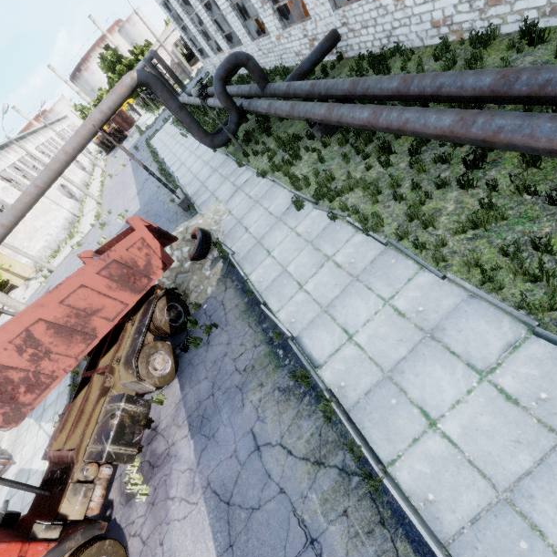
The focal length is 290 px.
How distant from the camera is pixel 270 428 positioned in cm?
589

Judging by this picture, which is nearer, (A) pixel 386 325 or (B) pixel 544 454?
(B) pixel 544 454

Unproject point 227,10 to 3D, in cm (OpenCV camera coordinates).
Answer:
(-314, -1644, 1783)

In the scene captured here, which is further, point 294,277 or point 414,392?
point 294,277

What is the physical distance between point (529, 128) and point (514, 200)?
1296mm

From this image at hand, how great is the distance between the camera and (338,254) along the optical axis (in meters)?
7.26

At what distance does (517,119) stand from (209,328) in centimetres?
811

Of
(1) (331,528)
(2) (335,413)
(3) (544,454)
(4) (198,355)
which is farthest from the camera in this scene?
(4) (198,355)

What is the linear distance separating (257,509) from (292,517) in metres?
0.76

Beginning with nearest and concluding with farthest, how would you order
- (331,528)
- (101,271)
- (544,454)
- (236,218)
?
1. (544,454)
2. (331,528)
3. (101,271)
4. (236,218)

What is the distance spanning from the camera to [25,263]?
31799mm

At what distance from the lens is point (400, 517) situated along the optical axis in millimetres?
4052

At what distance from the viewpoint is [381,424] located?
4.78 m

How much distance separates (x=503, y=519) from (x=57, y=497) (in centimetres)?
809

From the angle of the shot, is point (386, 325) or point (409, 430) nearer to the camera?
point (409, 430)

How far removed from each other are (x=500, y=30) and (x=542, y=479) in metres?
10.5

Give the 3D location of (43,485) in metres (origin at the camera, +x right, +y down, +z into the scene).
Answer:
(-5.50, 4.84, 6.76)

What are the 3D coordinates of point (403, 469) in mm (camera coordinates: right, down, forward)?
(1831, 2799, 4311)

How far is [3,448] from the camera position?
1306 centimetres

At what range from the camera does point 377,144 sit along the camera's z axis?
26.4 ft

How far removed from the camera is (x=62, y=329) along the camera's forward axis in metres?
6.30

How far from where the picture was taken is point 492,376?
4.27 meters

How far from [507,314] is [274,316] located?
460 centimetres
